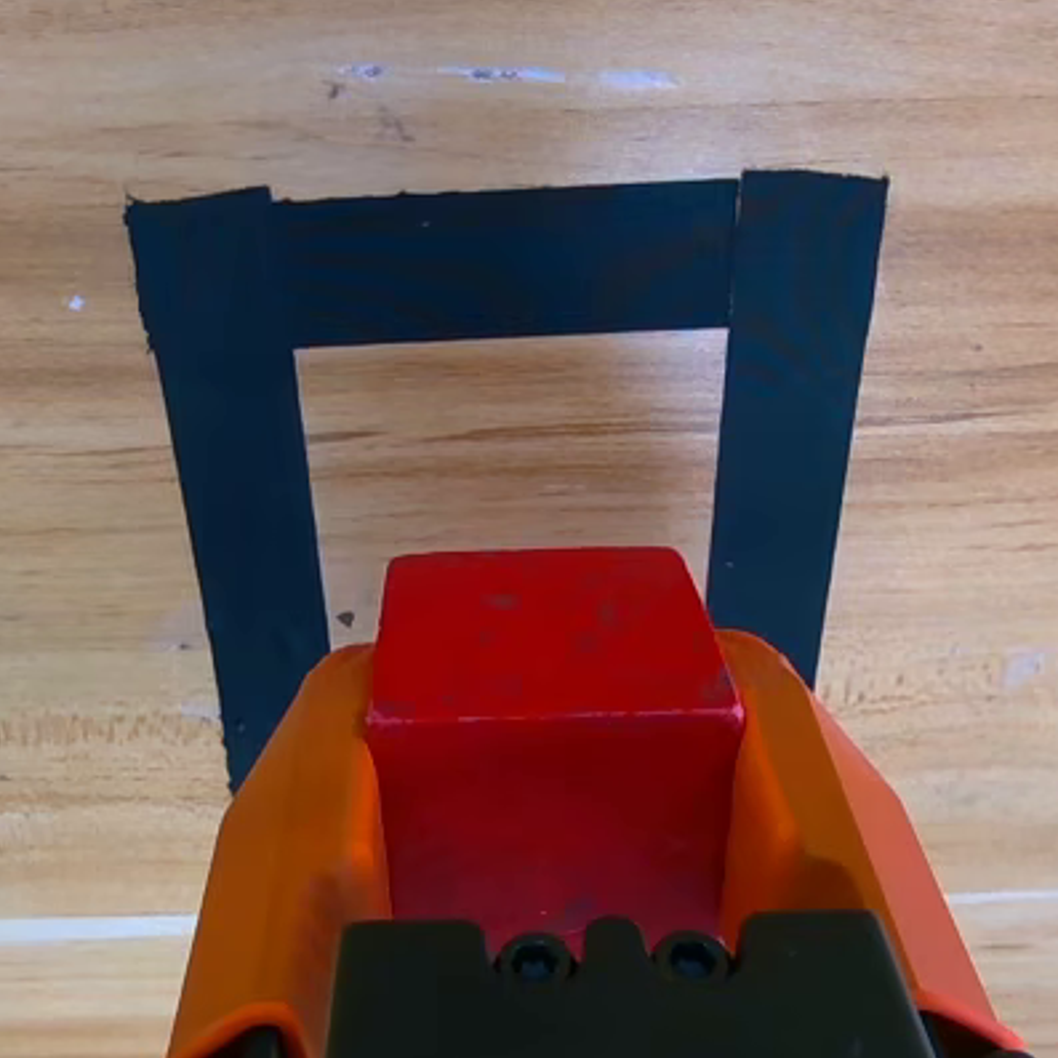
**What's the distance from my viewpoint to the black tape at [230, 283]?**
14.6 centimeters.

